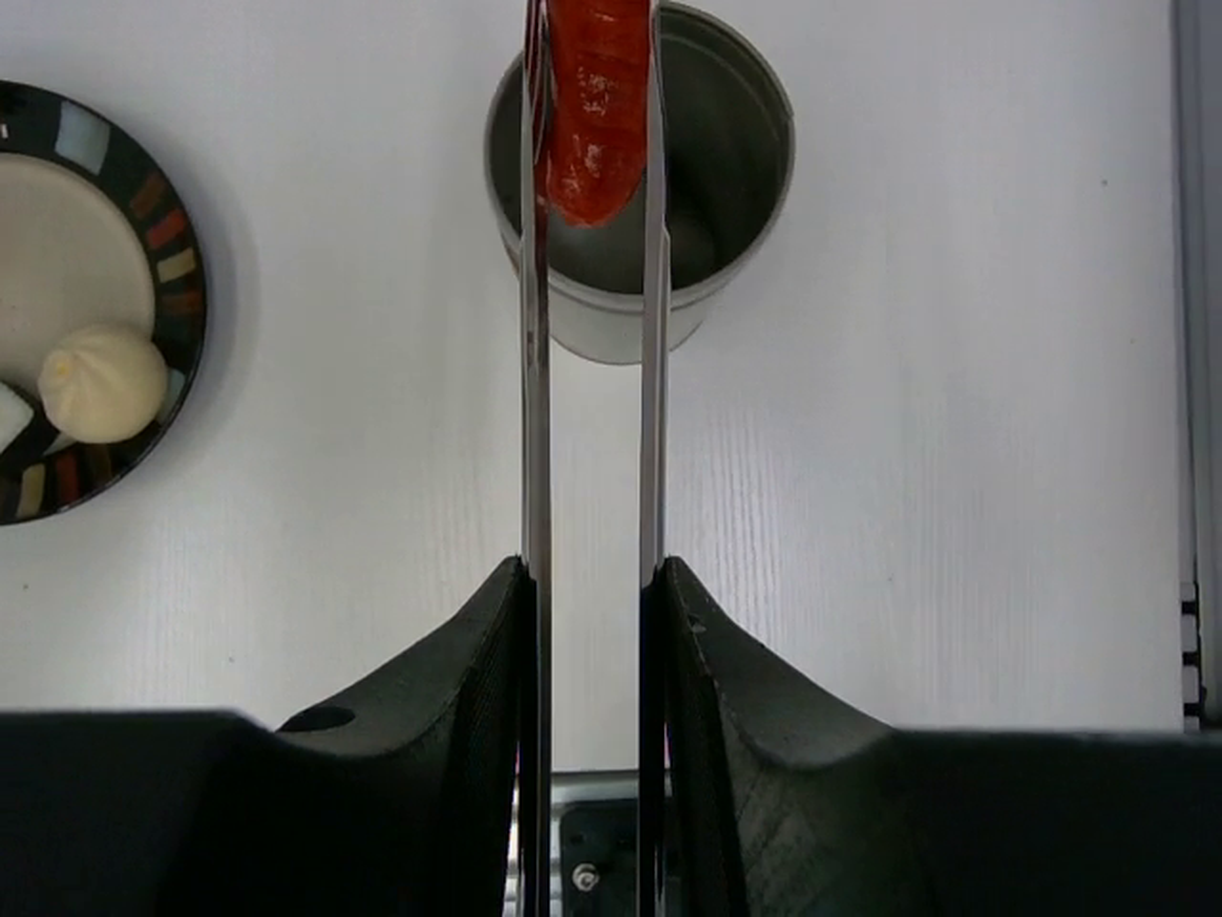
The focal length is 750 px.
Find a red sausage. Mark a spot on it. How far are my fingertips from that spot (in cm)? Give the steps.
Where the fingertips would meet: at (592, 566), depth ≈ 14.9 cm
Red sausage: at (587, 58), depth ≈ 17.4 cm
Ahead = object depth - fingertip depth = 17.4 - 14.9 = 2.5 cm
Right of the fingertips ≈ -0.2 cm
Down from the fingertips ≈ -11.5 cm
Total distance = √(ahead² + right² + down²) = √(2.5² + (-0.2)² + (-11.5)²) = 11.8 cm
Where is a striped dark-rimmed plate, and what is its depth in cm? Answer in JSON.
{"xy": [100, 247], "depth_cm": 38.6}
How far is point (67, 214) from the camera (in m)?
0.386
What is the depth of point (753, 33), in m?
0.408
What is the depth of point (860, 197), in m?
0.410
